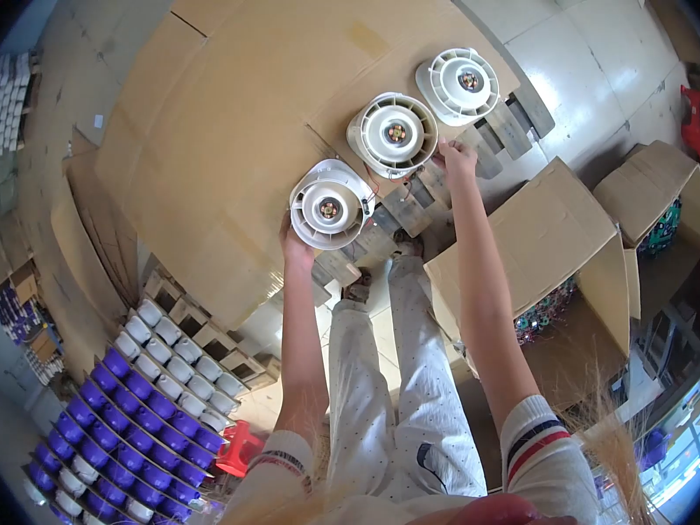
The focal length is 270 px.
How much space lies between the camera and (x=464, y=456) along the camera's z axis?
36.2 centimetres

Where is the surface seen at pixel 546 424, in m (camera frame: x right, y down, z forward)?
(0.167, 0.138, 0.151)

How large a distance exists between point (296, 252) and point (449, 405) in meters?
0.407

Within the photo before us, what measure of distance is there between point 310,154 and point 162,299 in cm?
125.7

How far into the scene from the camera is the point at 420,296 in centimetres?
75.2

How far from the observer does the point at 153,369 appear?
0.952 metres

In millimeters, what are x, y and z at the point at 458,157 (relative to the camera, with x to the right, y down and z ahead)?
(172, -167, 382)

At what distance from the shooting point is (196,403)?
101.6cm

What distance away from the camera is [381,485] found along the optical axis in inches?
14.75

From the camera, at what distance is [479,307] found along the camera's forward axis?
285 mm

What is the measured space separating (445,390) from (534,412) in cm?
32.7

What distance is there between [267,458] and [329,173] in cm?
39.6

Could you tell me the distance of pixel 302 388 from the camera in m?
0.342

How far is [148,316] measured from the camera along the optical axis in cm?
101.9

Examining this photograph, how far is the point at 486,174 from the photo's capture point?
62.8 centimetres

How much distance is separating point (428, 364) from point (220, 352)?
122.3cm

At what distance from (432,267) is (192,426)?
3.951 feet

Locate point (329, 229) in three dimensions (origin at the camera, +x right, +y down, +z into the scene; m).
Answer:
(-0.036, -0.057, 0.455)
